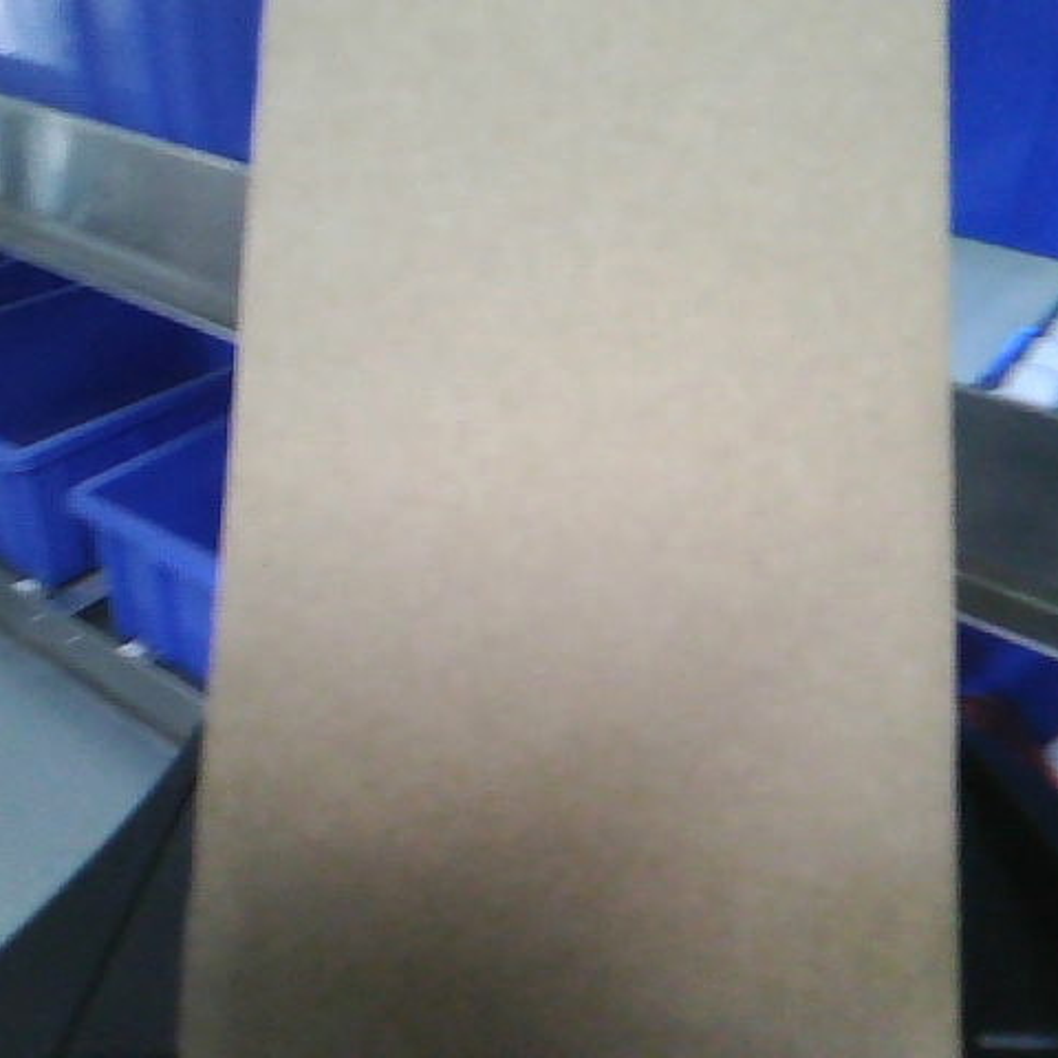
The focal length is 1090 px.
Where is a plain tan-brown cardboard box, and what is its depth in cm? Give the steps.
Position in the image: (585, 574)
Edge pixels: (225, 529), (951, 529)
Size in the image = 951 − 225 = 726 px
Physical size ≈ 5.5 cm
Distance = focal length × physical size ÷ size in the image = 1090 × 5.5 ÷ 726 = 8.3 cm
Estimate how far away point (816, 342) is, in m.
0.084
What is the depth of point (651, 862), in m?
0.079
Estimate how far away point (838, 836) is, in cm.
8.0
